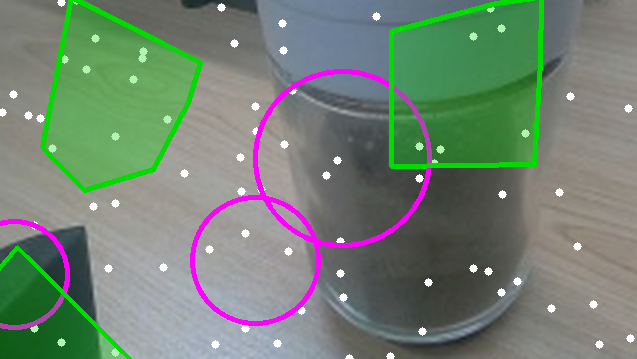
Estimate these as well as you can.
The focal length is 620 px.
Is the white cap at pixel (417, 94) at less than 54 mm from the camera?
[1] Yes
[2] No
2
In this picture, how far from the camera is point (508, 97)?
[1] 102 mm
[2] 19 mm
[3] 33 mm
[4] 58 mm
1
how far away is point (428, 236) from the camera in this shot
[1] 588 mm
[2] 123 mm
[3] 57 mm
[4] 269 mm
2
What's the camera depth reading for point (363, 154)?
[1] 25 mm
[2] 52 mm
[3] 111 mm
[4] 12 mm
3
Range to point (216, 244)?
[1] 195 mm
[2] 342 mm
1
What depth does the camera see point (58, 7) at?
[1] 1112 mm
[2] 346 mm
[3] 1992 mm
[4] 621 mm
2
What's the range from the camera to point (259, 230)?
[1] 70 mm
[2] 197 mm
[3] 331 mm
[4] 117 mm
2
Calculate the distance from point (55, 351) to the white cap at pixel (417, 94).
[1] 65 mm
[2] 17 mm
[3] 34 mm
1
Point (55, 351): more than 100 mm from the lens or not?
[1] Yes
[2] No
2
